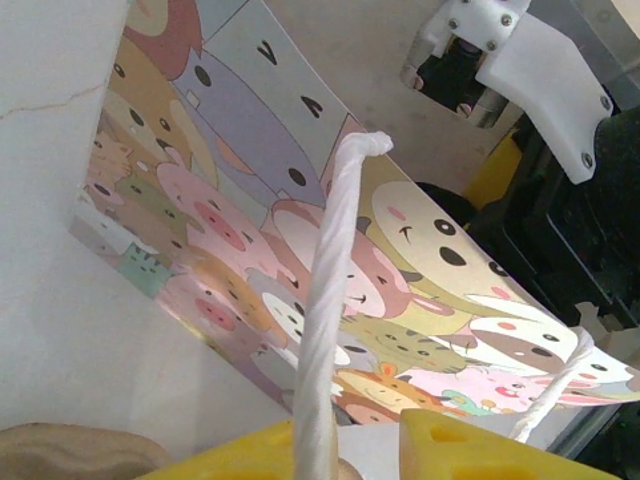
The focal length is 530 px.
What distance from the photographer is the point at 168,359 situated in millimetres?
338

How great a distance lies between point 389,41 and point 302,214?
0.443 feet

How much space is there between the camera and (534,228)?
0.167 metres

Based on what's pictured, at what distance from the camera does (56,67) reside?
0.358 metres

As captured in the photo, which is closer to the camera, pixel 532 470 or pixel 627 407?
pixel 532 470

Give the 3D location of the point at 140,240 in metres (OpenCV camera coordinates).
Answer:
(-0.091, 0.000, 0.274)

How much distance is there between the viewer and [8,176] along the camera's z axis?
1.065ft

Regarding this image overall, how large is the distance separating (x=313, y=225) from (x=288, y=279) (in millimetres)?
48

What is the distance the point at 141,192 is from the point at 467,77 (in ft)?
0.456

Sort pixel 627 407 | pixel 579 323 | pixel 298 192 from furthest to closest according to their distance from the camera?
pixel 627 407, pixel 579 323, pixel 298 192

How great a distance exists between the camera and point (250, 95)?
0.455ft

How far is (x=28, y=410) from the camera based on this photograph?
0.295 metres

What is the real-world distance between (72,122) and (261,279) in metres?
0.208

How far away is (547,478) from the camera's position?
2.49 inches

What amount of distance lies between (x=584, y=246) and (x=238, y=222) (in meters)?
0.122

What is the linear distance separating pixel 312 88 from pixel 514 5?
90 millimetres

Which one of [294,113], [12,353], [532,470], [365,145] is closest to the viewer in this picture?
[532,470]

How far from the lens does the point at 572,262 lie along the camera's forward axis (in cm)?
16.7

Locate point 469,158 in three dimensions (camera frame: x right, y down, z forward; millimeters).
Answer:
(81, -44, 278)

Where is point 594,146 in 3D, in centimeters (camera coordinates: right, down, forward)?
(9.7, -3.3, 17.8)

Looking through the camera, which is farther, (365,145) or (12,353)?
(12,353)

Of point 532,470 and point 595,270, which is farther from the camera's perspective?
point 595,270

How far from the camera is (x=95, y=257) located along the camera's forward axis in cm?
33.4
